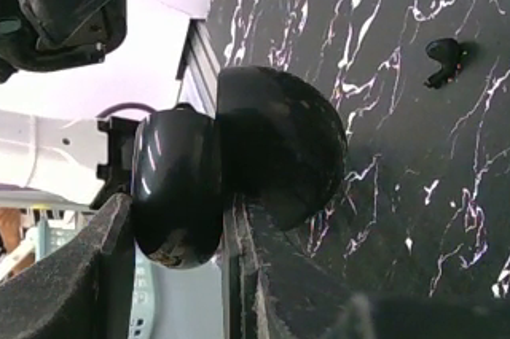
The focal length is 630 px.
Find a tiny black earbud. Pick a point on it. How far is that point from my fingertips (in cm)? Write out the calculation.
Where the fingertips would meet: at (182, 203), depth ≈ 14.9 cm
Tiny black earbud: at (447, 51), depth ≈ 32.4 cm
Forward = object depth − fingertip depth = 32.4 − 14.9 = 17.5 cm
Right of the fingertips ≈ 12.8 cm
Down from the fingertips ≈ -5.9 cm
Total distance = √(forward² + right² + down²) = √(17.5² + 12.8² + (-5.9)²) = 22.5 cm
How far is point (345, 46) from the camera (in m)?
0.448
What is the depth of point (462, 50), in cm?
32.5
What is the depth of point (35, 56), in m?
0.178
